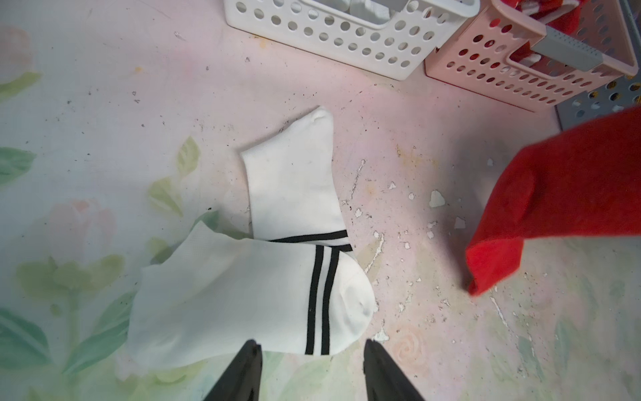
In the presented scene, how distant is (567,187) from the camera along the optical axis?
0.452 feet

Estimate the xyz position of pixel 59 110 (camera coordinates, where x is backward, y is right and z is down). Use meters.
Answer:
(-0.159, -0.179, -0.069)

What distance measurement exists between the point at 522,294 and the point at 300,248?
0.26m

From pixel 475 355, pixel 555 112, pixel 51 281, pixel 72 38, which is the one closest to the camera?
pixel 51 281

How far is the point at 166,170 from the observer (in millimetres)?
170

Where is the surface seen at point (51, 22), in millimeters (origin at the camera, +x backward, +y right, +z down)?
(-169, -196, -136)

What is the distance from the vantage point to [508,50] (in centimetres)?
22.2

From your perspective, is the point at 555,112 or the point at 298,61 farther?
the point at 555,112

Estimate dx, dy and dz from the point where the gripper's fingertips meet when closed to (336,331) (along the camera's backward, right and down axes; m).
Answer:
(-0.078, 0.018, 0.034)

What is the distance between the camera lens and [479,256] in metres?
0.19

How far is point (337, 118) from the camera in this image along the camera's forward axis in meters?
0.22

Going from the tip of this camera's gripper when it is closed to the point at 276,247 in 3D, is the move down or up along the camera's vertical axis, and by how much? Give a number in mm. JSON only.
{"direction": "up", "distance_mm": 27}

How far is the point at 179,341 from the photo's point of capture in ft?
0.49

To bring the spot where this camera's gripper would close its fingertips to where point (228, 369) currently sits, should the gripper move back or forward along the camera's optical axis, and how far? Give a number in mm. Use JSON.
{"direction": "back", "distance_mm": 22}

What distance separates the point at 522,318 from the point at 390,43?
29.9cm

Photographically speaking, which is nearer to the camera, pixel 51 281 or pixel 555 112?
pixel 51 281

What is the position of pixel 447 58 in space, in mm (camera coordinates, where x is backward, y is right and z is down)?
(-238, 143, -155)

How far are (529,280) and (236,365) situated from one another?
1.070 ft

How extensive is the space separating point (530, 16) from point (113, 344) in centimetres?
40.1

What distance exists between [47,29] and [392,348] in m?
0.36

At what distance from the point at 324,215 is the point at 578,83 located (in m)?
0.33

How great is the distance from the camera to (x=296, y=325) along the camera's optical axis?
16.9 cm

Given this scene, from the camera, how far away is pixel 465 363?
8.31 inches

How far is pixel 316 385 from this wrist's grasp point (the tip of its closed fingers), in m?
0.10

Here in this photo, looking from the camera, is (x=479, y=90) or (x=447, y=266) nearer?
(x=447, y=266)

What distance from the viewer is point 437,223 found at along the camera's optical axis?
0.760ft

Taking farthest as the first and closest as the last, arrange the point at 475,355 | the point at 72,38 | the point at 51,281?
the point at 475,355
the point at 72,38
the point at 51,281
